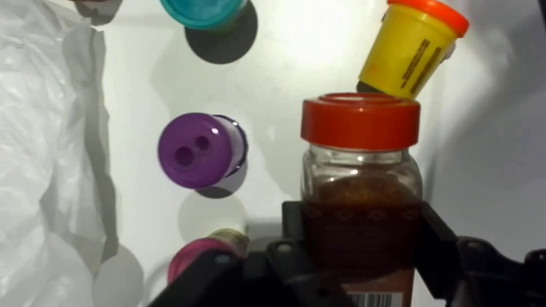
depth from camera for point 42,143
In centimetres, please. 30.4cm.
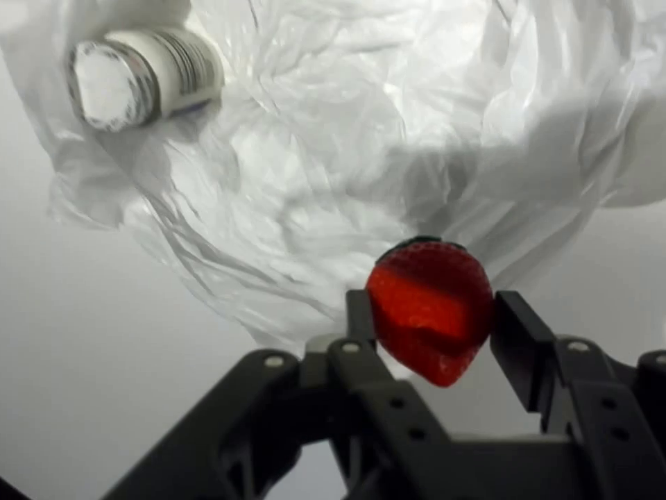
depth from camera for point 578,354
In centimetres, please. 12.2cm.
